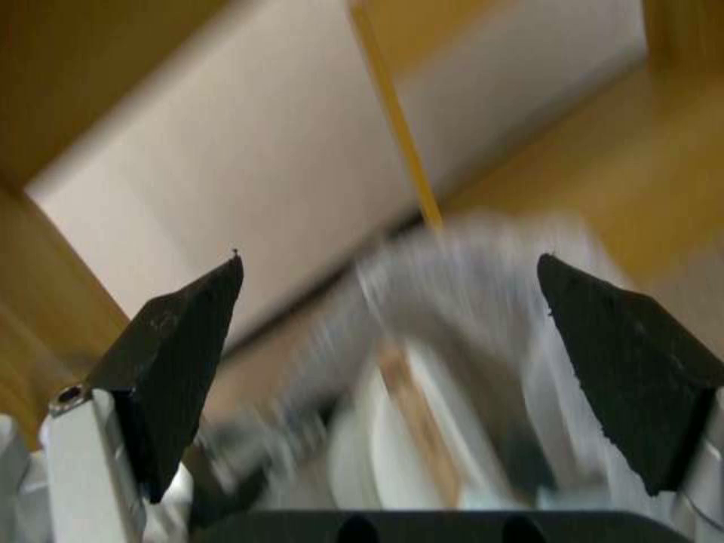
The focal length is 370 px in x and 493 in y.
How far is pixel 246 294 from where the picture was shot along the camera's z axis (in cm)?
105.3

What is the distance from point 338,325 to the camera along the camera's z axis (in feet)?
0.821
